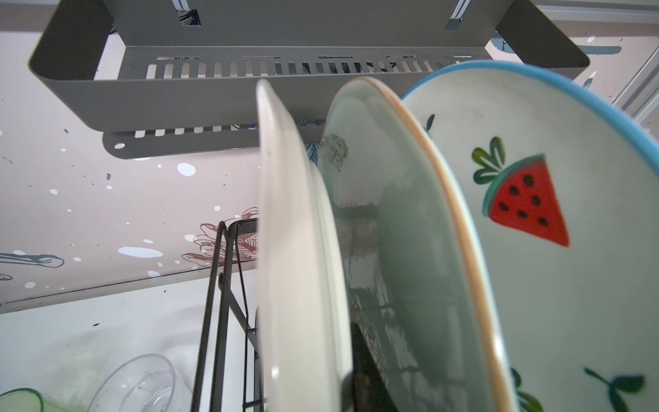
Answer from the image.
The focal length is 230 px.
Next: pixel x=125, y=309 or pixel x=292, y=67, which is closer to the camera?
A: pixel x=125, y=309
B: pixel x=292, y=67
B

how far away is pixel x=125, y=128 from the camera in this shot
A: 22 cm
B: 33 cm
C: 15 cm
C

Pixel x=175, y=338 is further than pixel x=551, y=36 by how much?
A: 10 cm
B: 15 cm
B

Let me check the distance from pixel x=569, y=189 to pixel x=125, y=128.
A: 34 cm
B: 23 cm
B

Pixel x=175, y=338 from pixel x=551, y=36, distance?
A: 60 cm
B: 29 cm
A

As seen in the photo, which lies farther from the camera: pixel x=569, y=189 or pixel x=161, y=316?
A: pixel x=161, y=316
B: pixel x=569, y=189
A

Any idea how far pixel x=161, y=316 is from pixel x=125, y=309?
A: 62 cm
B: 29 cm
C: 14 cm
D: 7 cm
D

